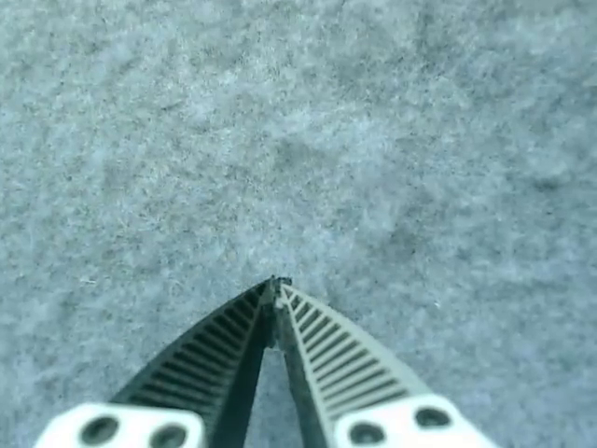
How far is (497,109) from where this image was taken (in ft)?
0.44

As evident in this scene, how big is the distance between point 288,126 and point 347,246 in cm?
4.7

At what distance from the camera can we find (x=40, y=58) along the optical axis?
167mm

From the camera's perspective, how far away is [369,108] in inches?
5.59

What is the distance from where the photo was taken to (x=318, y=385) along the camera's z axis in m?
0.09

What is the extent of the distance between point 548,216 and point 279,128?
0.298 ft

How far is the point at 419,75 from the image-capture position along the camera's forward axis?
140mm

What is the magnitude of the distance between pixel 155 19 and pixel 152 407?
0.14 metres

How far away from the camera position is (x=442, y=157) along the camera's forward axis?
137 millimetres

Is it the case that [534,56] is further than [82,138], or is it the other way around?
[82,138]

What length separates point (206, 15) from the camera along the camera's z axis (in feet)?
0.51

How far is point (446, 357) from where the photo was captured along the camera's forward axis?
131mm

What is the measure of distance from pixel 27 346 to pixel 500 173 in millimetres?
177

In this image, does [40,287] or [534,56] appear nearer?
[534,56]

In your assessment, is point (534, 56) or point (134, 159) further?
point (134, 159)

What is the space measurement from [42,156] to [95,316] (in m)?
0.07

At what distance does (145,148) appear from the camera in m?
0.15

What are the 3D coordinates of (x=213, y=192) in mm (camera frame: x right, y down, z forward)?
(-30, -11, 149)

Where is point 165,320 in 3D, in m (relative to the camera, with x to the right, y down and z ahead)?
(-0.047, 0.034, 0.148)

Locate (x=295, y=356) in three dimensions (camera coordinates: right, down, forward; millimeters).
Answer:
(-1, 33, 103)

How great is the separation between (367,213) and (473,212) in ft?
0.11
